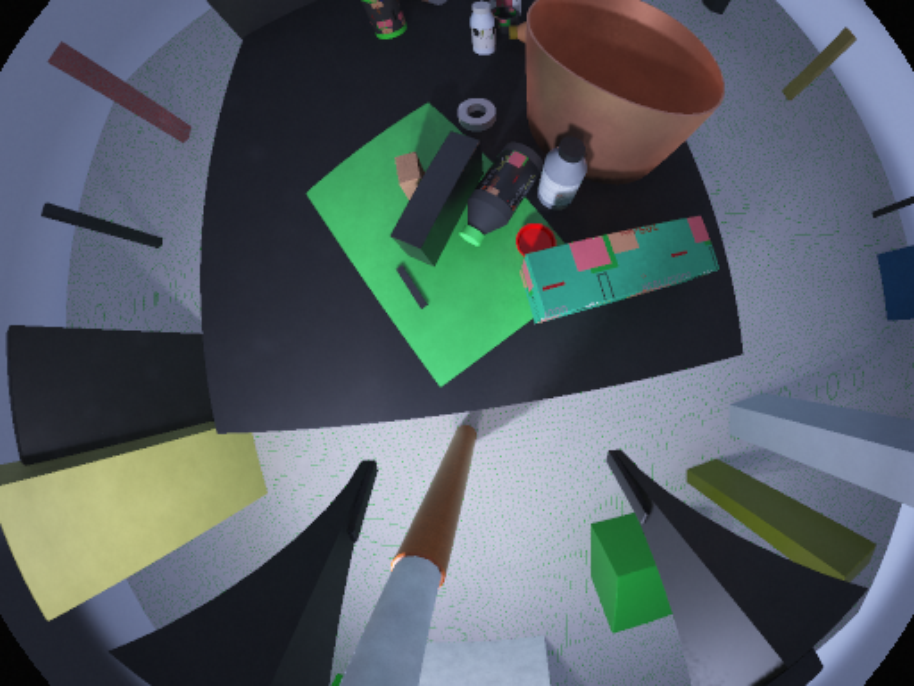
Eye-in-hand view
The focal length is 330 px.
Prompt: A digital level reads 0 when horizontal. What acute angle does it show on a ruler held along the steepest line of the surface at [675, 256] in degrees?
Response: 0

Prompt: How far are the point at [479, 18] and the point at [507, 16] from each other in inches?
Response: 5.5

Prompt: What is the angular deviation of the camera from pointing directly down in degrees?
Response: 6

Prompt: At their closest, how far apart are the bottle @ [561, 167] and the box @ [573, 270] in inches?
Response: 3.0

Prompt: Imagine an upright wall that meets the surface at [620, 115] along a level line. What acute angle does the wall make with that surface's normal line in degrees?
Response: 88

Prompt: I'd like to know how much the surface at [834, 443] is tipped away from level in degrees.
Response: 90

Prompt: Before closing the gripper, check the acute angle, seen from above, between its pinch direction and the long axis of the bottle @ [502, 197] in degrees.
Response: 57

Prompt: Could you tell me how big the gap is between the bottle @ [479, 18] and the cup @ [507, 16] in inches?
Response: 1.4

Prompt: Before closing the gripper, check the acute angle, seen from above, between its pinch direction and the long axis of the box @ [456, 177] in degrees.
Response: 63

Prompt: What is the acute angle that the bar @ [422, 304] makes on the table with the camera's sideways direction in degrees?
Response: 57

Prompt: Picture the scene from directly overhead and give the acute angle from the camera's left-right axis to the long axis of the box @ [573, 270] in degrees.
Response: 15

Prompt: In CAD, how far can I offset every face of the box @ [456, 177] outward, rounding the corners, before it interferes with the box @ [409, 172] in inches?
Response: 0.5

